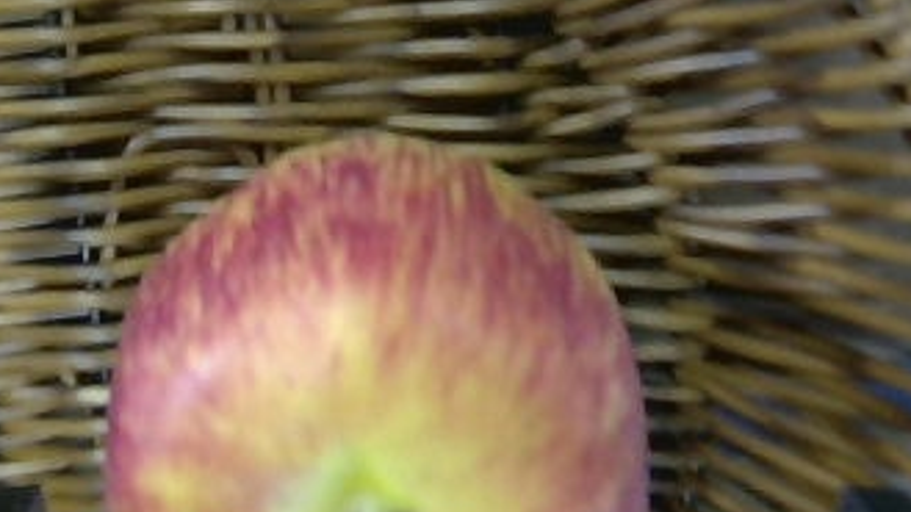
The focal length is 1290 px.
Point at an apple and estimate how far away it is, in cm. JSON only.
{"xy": [383, 455], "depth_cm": 15.2}
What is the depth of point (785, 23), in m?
0.190
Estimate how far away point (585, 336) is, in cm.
16.3
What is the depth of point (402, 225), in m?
0.161
